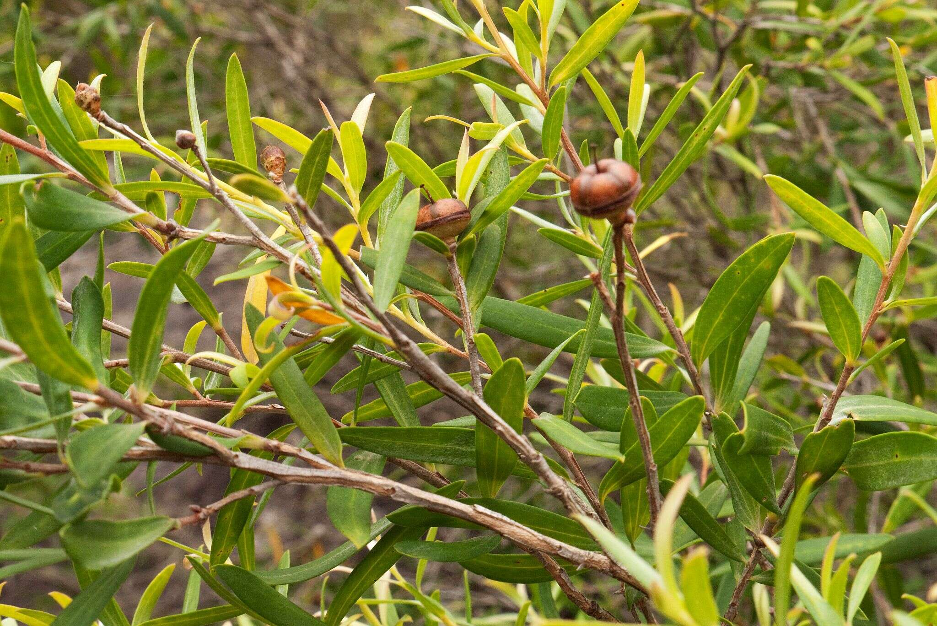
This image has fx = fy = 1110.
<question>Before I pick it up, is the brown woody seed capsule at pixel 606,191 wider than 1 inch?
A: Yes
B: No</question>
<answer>B</answer>
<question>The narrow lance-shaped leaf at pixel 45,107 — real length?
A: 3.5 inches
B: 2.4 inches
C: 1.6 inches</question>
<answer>C</answer>
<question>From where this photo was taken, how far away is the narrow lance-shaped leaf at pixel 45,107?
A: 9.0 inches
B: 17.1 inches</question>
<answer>A</answer>
